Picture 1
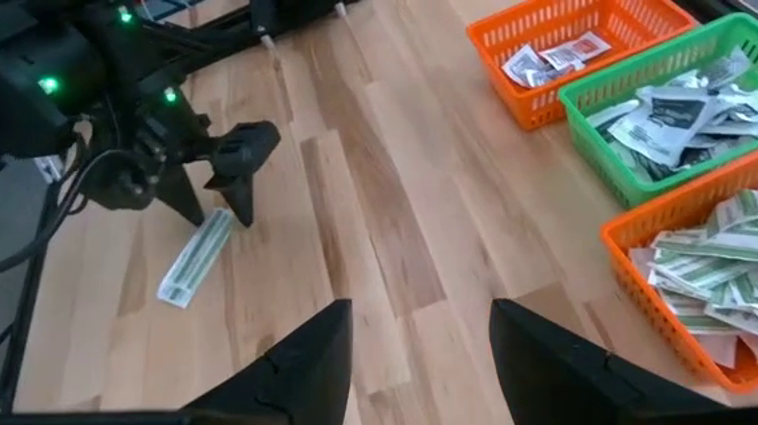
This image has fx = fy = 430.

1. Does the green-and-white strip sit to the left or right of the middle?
left
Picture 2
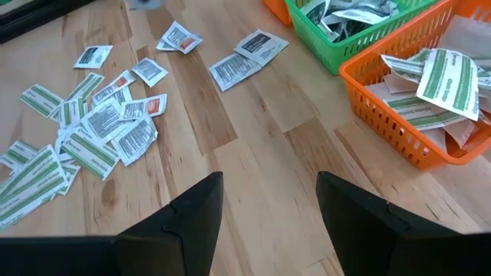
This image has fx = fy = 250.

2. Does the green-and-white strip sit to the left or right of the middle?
left
